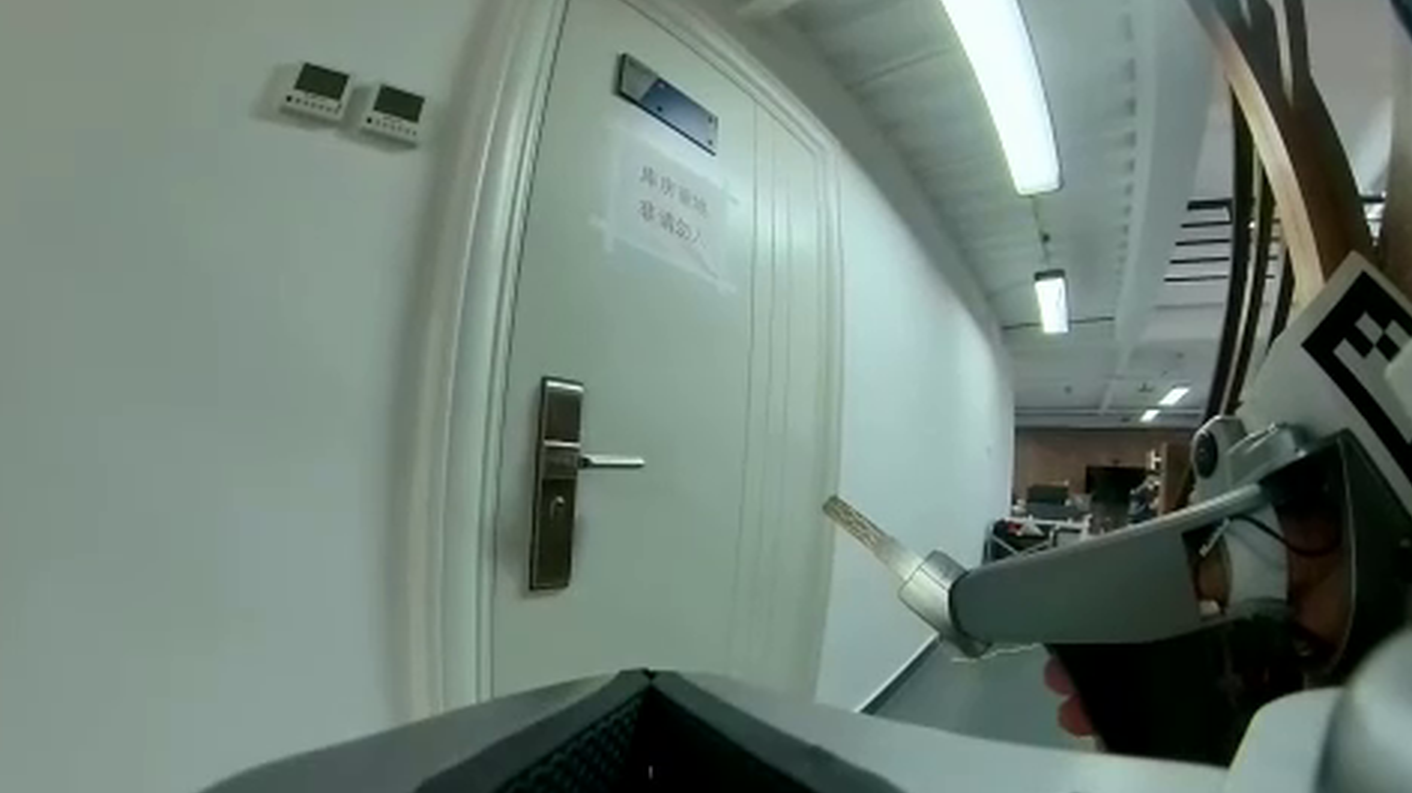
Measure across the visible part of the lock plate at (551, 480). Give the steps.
Actual size: about 33.1 cm
Edge pixels: (550, 592), (561, 379)
Size in pixels = sqrt((561 - 550)^2 + (592 - 379)^2) = 213 px
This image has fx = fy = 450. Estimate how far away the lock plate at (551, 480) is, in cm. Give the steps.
Depth = focal length * actual size / size in pixels = 450 * 33.1 / 213 = 69.9 cm
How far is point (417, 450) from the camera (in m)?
0.54
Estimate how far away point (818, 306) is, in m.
1.18
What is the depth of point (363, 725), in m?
0.49
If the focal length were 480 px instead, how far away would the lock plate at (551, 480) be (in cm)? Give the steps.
Depth = focal length * actual size / size in pixels = 480 * 33.1 / 213 = 74.6 cm
